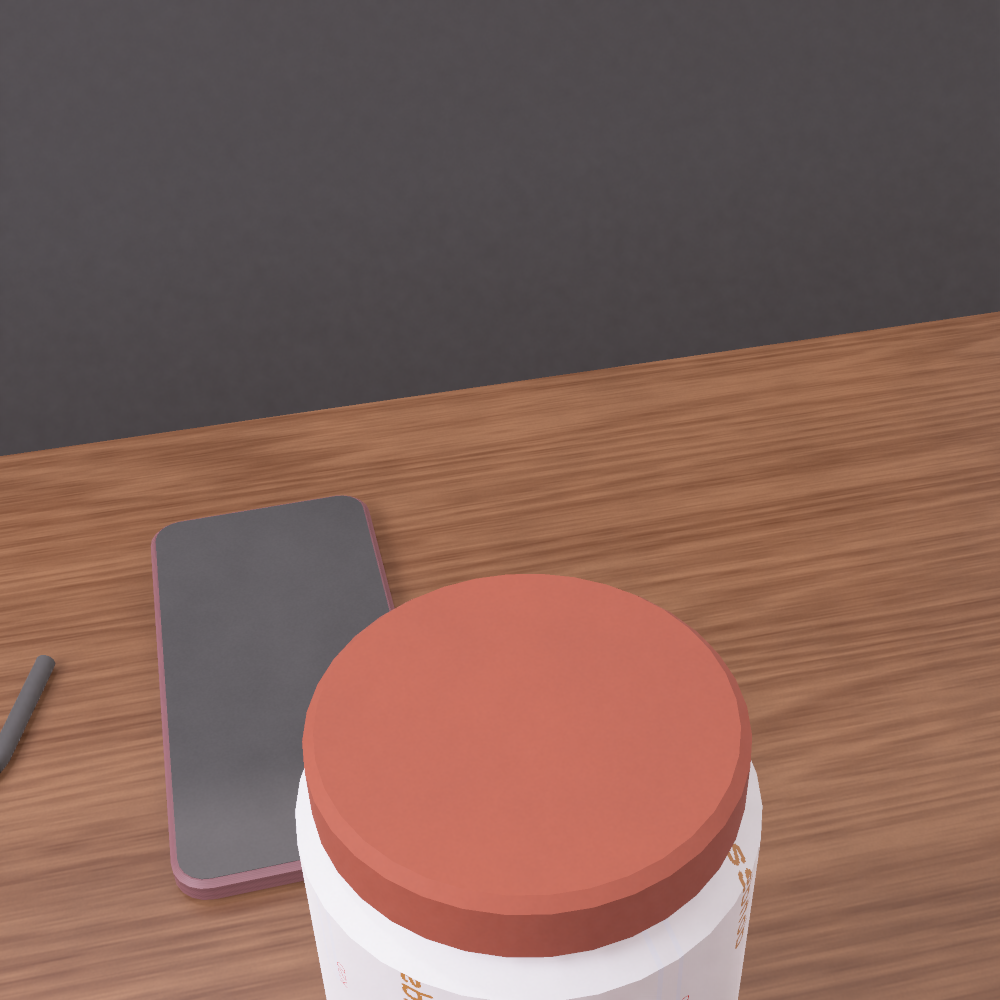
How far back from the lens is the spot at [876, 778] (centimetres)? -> 40.8 cm
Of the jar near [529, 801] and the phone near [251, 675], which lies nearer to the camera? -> the jar
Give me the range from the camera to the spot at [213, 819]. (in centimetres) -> 39.3 cm
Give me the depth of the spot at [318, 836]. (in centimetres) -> 23.7 cm
